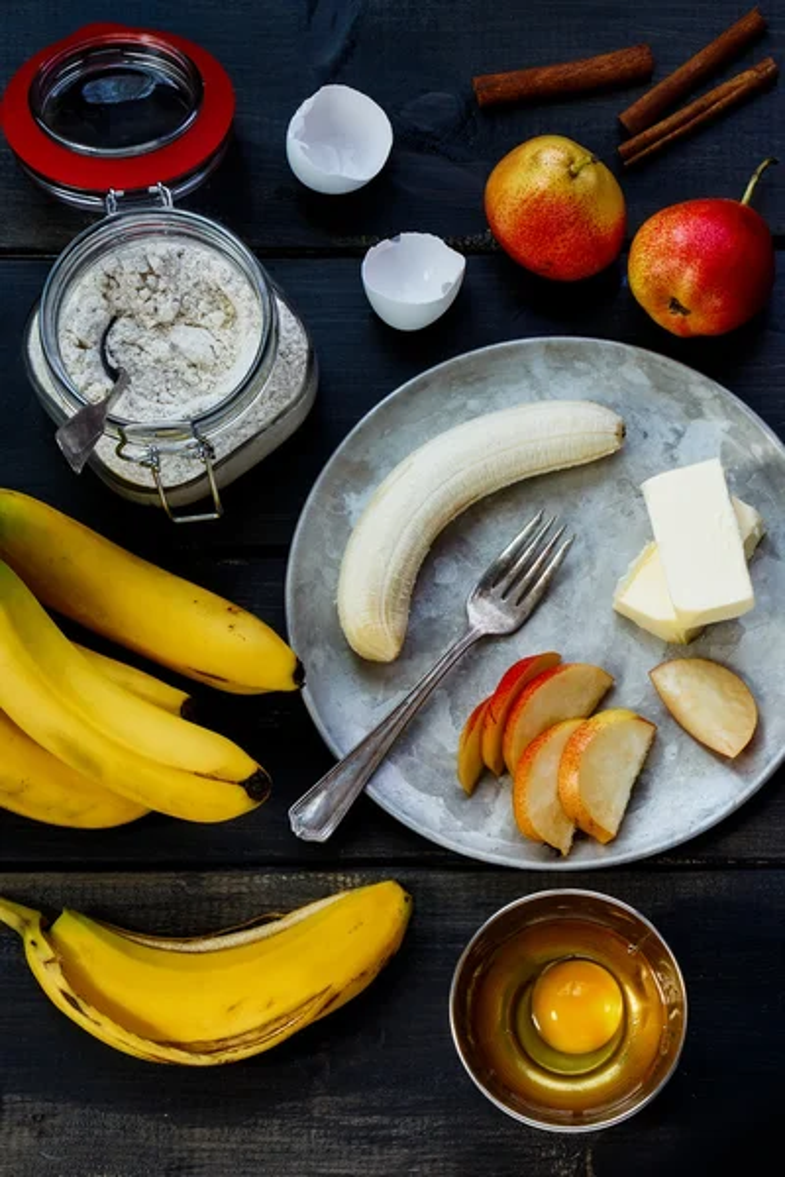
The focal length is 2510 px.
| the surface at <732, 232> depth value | 108 cm |
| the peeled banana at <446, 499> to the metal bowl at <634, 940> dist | 20 cm |
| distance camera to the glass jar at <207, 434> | 104 cm |
